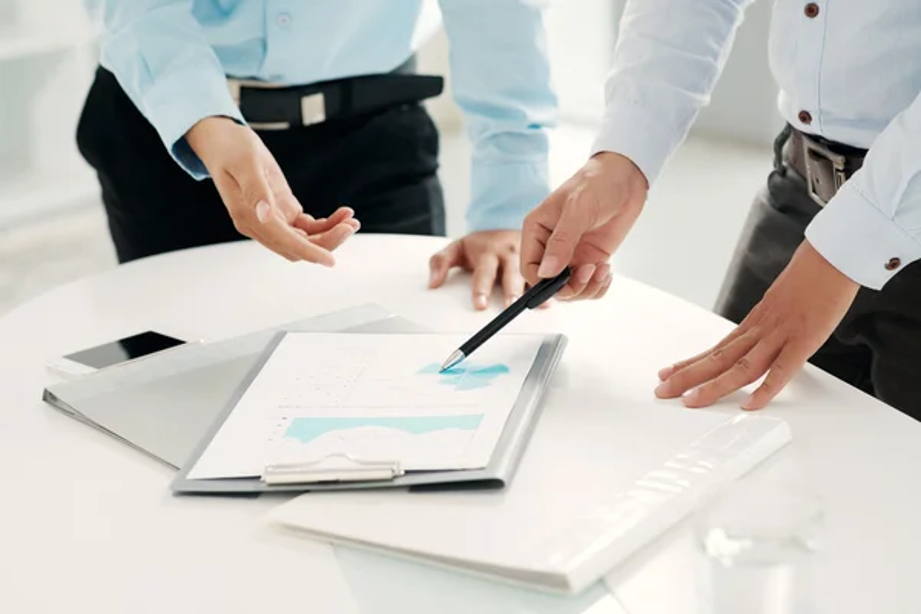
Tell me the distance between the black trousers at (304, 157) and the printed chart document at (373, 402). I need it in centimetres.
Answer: 59.0 centimetres
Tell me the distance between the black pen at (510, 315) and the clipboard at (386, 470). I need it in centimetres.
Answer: 25.1 centimetres
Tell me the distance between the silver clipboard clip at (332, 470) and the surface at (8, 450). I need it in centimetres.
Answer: 25.9 centimetres
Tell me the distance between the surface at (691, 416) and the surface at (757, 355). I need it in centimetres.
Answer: 7.8 centimetres
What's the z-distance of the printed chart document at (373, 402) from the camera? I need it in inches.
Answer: 54.0 inches
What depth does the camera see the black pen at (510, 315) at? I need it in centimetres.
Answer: 147.3 centimetres
